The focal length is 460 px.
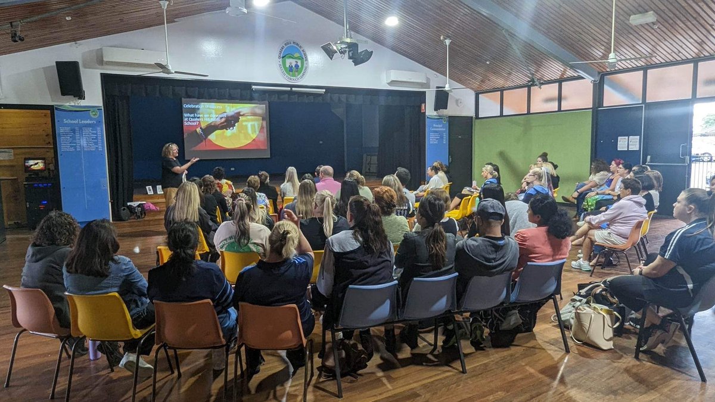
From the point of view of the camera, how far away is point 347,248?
2.73 metres

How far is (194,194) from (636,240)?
4.38 m

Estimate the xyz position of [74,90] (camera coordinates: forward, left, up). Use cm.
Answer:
(805, 499, 194)

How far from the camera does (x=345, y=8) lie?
6570mm

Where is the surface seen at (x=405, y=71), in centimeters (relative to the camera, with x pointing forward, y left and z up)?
(1134, -119, 321)

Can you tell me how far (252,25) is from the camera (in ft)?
31.6

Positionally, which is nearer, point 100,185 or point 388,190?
point 388,190

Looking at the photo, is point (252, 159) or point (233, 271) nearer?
point (233, 271)

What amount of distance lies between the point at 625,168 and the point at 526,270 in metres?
5.28

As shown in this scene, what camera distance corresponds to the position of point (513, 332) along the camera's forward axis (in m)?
3.38

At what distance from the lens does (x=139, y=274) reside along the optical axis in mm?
2781

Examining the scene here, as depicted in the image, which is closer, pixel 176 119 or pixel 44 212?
pixel 44 212

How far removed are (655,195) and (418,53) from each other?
6626 mm

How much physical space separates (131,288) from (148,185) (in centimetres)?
905

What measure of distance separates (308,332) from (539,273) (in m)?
1.62

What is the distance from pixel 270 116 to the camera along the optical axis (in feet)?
40.5

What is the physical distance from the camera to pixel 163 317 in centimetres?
251

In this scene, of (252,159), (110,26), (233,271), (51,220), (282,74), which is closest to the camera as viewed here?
(51,220)

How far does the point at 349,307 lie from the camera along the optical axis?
8.77 feet

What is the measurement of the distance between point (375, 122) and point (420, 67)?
7.46 feet

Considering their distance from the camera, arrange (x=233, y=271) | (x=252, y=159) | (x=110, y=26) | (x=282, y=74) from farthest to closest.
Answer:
(x=252, y=159) > (x=282, y=74) > (x=110, y=26) > (x=233, y=271)

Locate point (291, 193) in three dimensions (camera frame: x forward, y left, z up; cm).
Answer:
(627, 91, 11)

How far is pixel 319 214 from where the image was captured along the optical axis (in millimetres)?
3807
